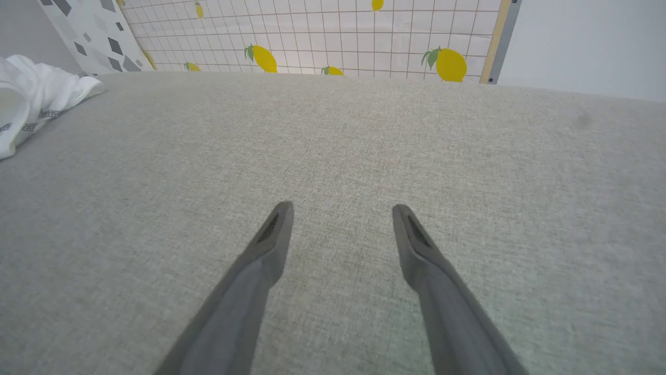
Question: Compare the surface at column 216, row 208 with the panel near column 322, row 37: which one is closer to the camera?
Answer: The surface at column 216, row 208, I think.

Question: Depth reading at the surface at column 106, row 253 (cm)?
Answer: The depth is 12.8 cm.

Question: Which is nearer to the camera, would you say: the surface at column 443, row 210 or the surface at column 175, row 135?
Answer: Should be the surface at column 443, row 210.

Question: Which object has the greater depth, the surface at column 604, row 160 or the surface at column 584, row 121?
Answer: The surface at column 584, row 121 is deeper.

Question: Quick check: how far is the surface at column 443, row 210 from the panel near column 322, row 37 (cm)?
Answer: About 77.7 cm.

